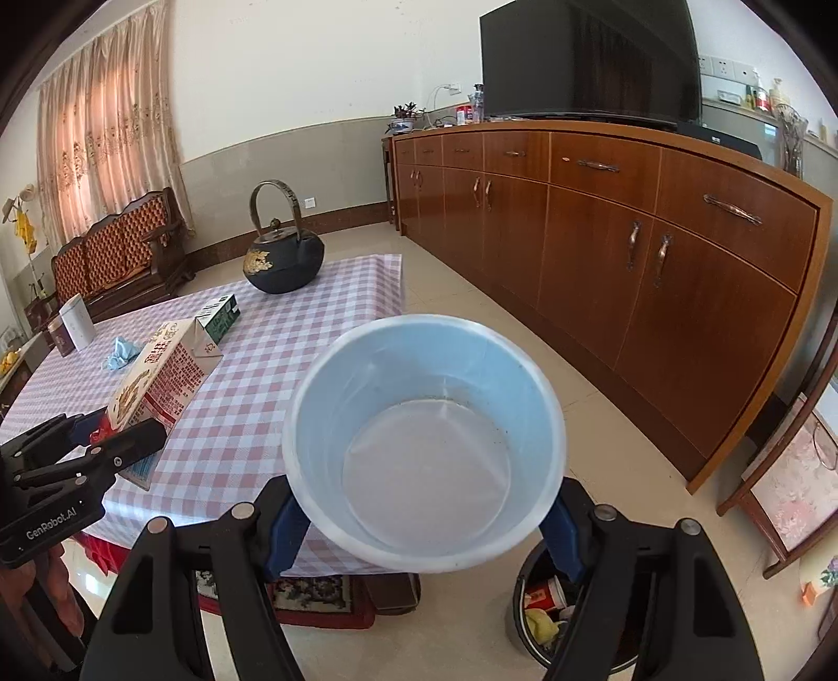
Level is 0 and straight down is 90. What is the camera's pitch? 34 degrees.
